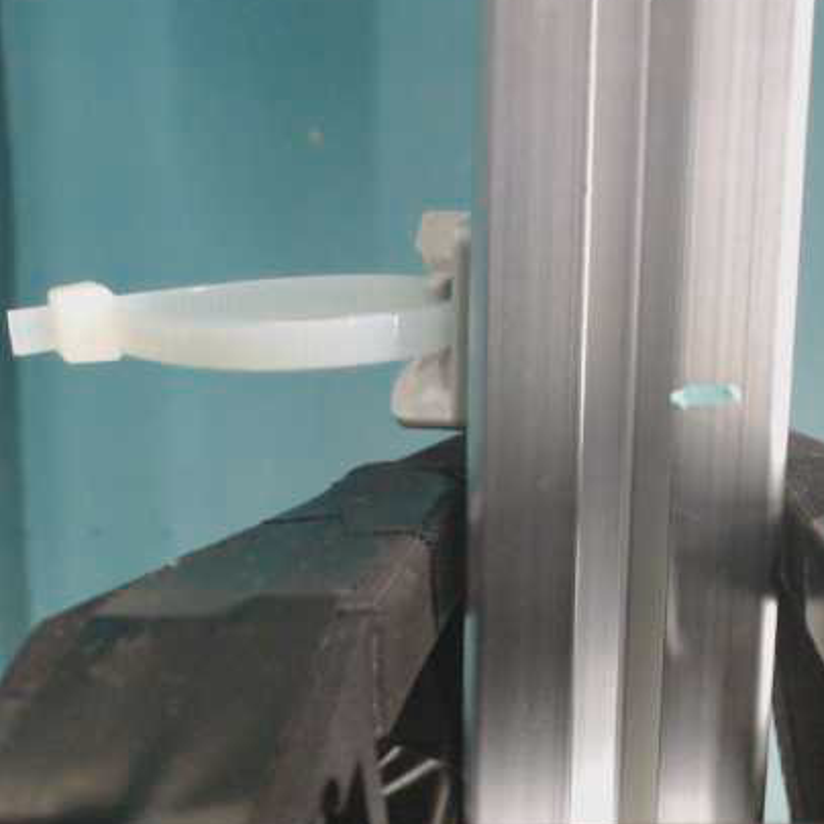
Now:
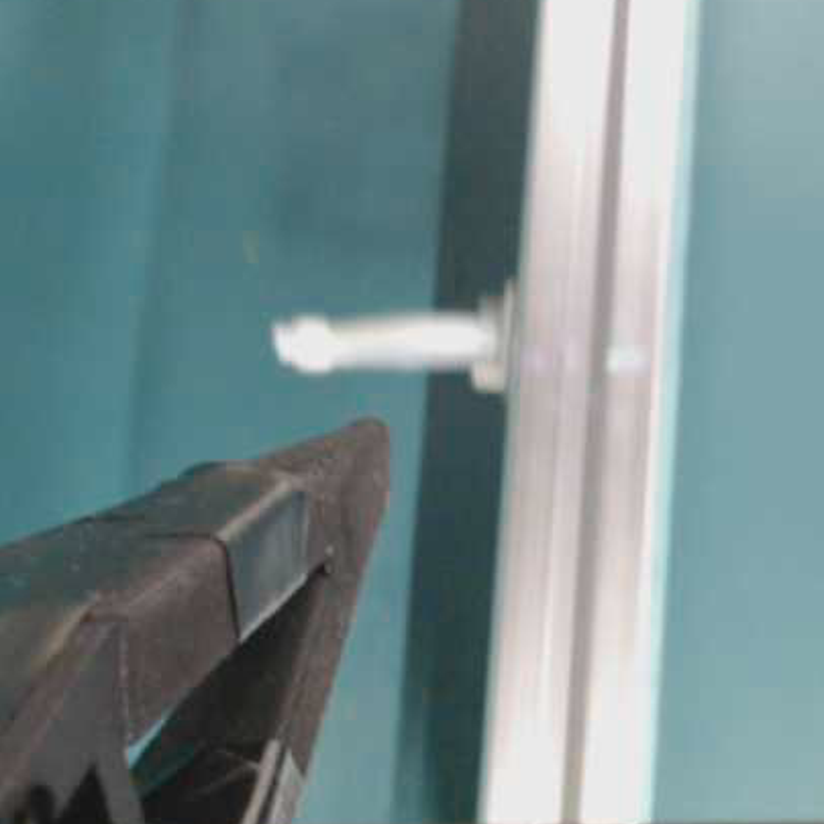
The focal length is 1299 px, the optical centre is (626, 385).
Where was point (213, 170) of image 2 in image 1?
[284, 119]
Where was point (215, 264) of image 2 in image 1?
[296, 195]
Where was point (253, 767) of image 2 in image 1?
on the gripper
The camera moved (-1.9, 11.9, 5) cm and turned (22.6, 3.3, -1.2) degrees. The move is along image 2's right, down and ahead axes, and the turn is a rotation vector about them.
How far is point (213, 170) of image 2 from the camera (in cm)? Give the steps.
Match in image 1: (284, 119)
Lens distortion: small
With the camera's turn undone = (284, 119) rotated by (-22.6, -3.3, 1.2) degrees = (203, 630)
Parallax in y = 630 - 170 = 460 px
Pixels from centre = 630 - 385 = 245 px
Depth = (focal length × move down - pixels from centre × move ahead) / parallax = (1299 × 11.9 - 245 × 5) / 460 = (15458.1 - 1225) / 460 = 14233.1 / 460 = 30.9 cm
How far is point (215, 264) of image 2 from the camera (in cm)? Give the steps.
Match in image 1: (296, 195)
Lens distortion: small
With the camera's turn undone = (296, 195) rotated by (-22.6, -3.3, 1.2) degrees = (205, 709)
Parallax in y = 709 - 264 = 445 px
Pixels from centre = 709 - 385 = 324 px
Depth = (focal length × move down - pixels from centre × move ahead) / parallax = (1299 × 11.9 - 324 × 5) / 445 = (15458.1 - 1620) / 445 = 13838.1 / 445 = 31.1 cm
